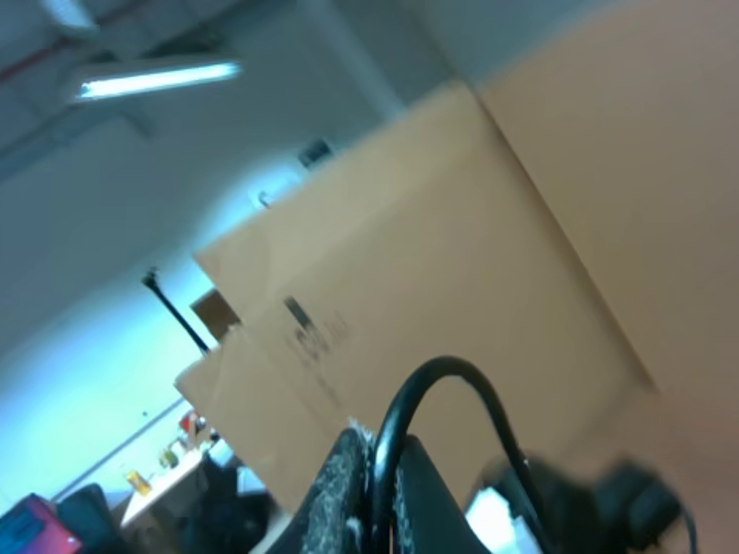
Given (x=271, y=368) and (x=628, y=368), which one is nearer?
(x=271, y=368)

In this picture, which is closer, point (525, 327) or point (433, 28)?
point (525, 327)

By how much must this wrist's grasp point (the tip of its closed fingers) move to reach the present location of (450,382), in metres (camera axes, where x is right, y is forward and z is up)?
(0.163, 0.927, -0.182)

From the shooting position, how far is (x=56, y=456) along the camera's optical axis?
11.814 ft

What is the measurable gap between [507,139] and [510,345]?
43.8 centimetres

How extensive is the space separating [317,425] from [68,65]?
392.0 cm

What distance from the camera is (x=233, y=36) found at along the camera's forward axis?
407.2 centimetres

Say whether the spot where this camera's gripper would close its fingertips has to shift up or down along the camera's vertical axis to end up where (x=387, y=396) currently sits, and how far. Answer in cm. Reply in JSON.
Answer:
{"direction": "down", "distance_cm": 20.0}

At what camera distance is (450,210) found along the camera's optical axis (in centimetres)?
102.7

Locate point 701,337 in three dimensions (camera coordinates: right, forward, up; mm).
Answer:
(572, 830, -105)

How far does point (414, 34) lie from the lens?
143.93 inches

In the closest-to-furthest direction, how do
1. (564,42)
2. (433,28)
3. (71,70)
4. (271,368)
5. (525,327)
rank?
1. (564,42)
2. (271,368)
3. (525,327)
4. (433,28)
5. (71,70)

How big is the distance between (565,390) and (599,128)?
600 mm

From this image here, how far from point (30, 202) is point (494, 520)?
4.22m

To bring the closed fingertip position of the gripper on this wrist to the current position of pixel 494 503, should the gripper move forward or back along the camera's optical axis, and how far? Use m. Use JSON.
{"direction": "forward", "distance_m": 0.326}

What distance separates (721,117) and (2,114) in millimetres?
4360

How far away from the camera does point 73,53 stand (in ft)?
12.21

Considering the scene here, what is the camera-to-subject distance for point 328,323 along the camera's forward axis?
3.157ft

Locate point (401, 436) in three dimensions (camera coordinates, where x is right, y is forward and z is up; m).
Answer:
(0.006, 0.087, -0.028)

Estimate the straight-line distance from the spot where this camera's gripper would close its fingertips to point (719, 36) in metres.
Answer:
0.64

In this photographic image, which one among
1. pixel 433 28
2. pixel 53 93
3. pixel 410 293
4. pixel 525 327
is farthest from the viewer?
pixel 53 93

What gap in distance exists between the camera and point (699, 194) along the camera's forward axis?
0.66m

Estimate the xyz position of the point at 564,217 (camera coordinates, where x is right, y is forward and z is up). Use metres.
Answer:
(0.382, 0.961, 0.116)

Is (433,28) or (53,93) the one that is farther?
(53,93)

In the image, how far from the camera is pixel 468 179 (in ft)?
3.40

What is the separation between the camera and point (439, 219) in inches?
40.23

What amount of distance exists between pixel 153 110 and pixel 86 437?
2.49 meters
